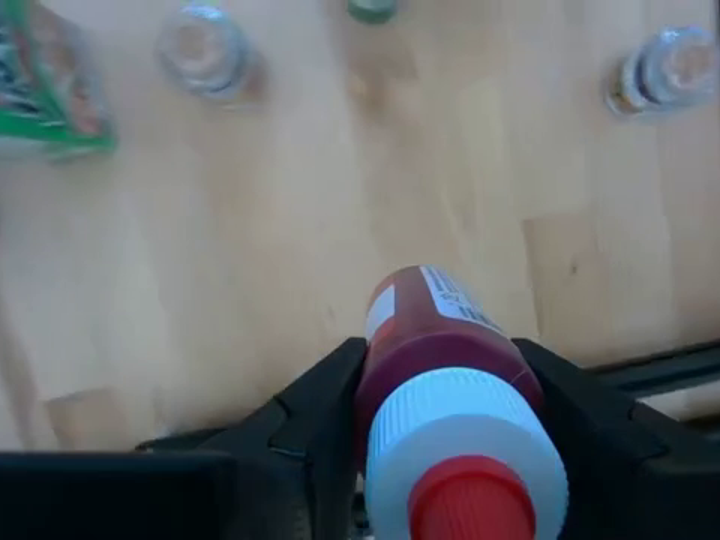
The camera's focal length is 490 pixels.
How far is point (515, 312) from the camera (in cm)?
32.1
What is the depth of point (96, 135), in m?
0.27
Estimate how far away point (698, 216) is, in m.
0.32
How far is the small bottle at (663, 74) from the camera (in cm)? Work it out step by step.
Physical size ≈ 4.0 cm
Edges: (658, 34), (668, 110)
Size in pixels = √((668 − 658)² + (110 − 34)²) = 77 px
Distance from the camera = focal length × physical size ÷ size in pixels = 490 × 4.0 ÷ 77 = 25.5 cm
